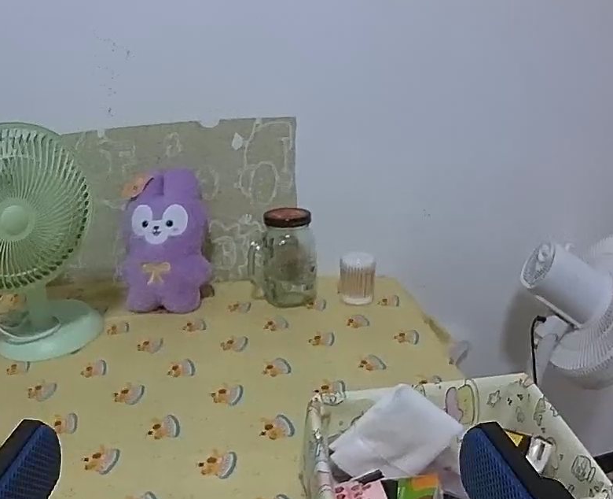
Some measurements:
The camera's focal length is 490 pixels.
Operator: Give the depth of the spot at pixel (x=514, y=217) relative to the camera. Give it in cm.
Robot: About 88.2cm.
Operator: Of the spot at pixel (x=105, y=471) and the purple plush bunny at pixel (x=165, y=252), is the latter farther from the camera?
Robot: yes
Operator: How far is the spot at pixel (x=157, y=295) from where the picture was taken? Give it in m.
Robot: 0.717m, roughly.
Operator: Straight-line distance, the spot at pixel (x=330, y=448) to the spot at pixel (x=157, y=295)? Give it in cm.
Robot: Around 43.8cm, point to point.
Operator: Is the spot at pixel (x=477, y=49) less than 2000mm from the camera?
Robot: yes
